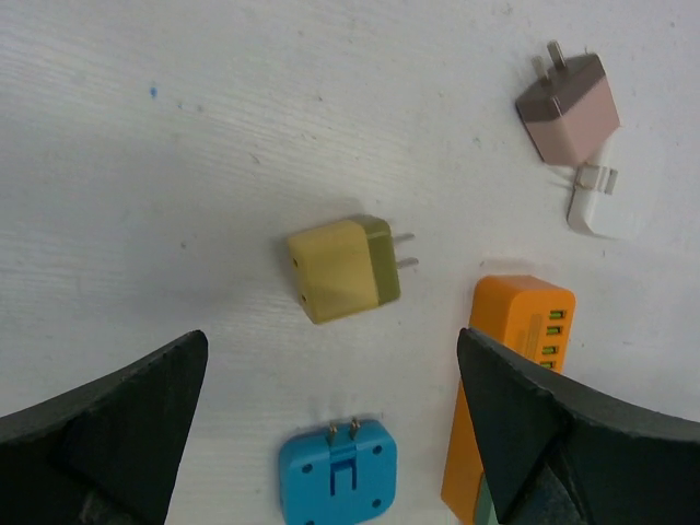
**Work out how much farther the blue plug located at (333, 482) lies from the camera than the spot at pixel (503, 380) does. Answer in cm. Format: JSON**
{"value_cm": 12.3}

